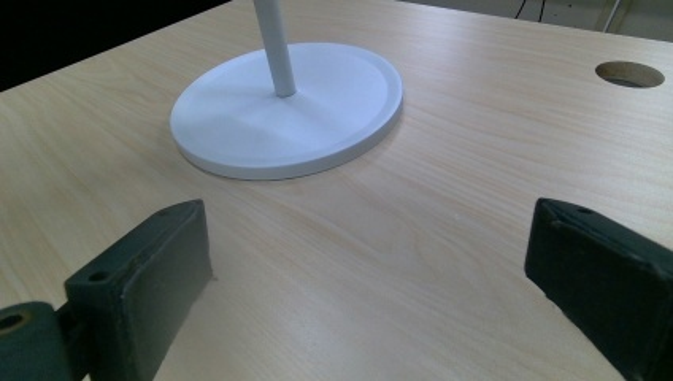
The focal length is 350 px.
Need the closer of the surface at [670, 234] and the surface at [480, 54] to the camera.
Of the surface at [670, 234] and the surface at [480, 54], the lower depth value goes to the surface at [670, 234].
Need the closer of the surface at [181, 245] and the surface at [419, 134] to the camera.
Of the surface at [181, 245] and the surface at [419, 134], the lower depth value goes to the surface at [181, 245].
Need the closer of the surface at [372, 175] and the surface at [280, 83] to the camera.
Of the surface at [372, 175] and the surface at [280, 83], the lower depth value goes to the surface at [372, 175].
Range to the surface at [576, 338]?
Seen from the camera, the surface at [576, 338] lies at a depth of 6.1in.
How far apart are the surface at [576, 338] and the surface at [181, 245] in real space, point to point?
Taking depth into account, the surface at [576, 338] and the surface at [181, 245] are 6.8in apart.
